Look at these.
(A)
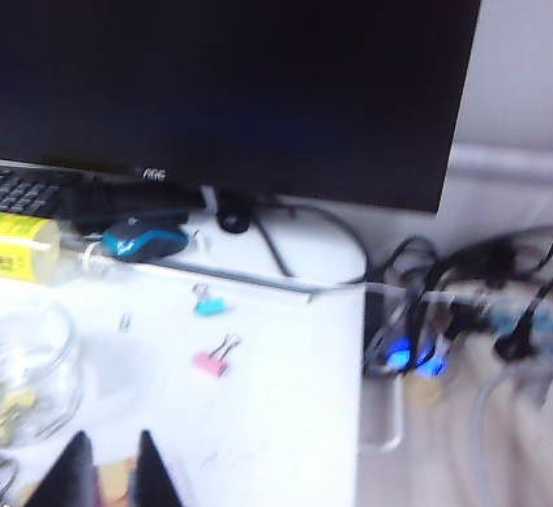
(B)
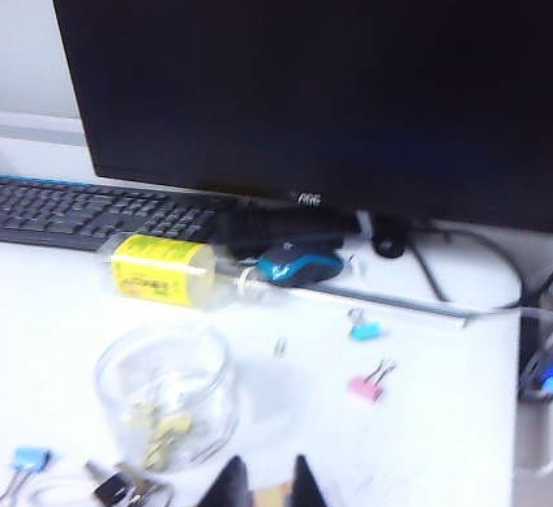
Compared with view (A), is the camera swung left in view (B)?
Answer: yes
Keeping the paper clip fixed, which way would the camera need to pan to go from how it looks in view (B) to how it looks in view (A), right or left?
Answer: right
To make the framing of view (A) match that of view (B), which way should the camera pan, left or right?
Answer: left
